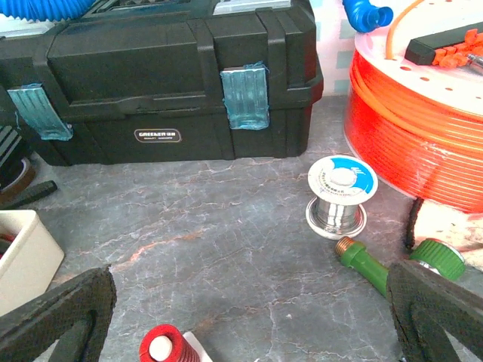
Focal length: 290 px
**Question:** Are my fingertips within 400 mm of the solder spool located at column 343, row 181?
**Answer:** Yes.

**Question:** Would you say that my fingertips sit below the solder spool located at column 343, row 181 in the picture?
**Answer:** Yes.

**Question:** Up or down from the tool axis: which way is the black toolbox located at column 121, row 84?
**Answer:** In gripper coordinates, pointing straight at the black toolbox located at column 121, row 84 requires the gripper to move up.

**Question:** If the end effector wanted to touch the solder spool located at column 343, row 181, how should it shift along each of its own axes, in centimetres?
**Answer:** The fingertips will meet the solder spool located at column 343, row 181 after a gripper-frame move of 9.4 cm right, 5.5 cm down and 18.0 cm forward.

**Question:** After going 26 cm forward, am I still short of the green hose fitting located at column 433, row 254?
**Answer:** No.

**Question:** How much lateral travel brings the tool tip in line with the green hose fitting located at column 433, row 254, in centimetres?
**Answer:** The lateral move that lines the hand up with the green hose fitting located at column 433, row 254 is 16.2 cm right.

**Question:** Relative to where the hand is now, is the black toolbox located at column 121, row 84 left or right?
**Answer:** The lateral correction needed for the black toolbox located at column 121, row 84 is to the left.

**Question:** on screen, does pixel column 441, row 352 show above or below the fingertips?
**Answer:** Pixel column 441, row 352 appears below the fingertips in the shot.

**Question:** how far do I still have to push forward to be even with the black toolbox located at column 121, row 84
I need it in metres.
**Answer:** The axial distance from the jaws to the black toolbox located at column 121, row 84 is 0.246 m.

